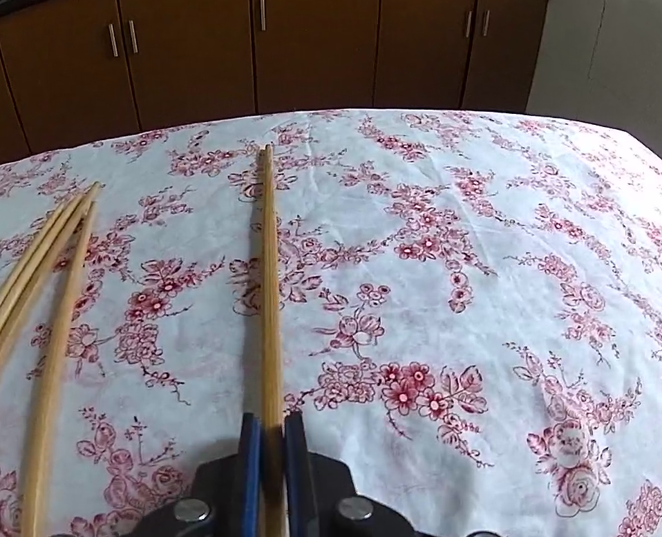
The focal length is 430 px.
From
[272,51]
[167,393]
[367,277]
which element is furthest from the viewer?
[272,51]

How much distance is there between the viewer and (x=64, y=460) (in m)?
0.104

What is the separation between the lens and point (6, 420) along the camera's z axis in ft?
0.360

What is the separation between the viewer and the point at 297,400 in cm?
13.1

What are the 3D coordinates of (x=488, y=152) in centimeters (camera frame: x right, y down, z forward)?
(11.5, -8.6, 28.7)

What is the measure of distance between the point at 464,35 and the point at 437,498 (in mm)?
1563

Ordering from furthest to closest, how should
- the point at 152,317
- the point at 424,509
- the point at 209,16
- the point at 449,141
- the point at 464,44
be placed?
the point at 464,44, the point at 209,16, the point at 449,141, the point at 152,317, the point at 424,509

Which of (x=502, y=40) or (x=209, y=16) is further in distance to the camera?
(x=502, y=40)

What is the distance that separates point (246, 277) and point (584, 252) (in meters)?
0.184

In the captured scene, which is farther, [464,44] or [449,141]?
[464,44]

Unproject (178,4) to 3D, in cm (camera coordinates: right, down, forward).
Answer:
(-38.5, -75.5, 96.4)

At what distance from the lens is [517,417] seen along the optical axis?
0.434 feet

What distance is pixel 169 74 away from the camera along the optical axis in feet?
3.599

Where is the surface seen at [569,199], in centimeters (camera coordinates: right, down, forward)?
(16.3, -5.2, 25.6)

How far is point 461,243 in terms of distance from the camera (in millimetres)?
201

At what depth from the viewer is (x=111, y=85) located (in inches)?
41.06

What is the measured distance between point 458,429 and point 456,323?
0.047 meters

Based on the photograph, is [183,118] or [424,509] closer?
[424,509]

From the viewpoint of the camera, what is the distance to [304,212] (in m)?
0.206

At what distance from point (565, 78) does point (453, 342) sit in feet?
5.500

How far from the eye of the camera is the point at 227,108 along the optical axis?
124.1cm

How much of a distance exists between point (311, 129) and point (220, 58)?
1.042 meters

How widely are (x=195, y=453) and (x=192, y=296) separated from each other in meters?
0.066
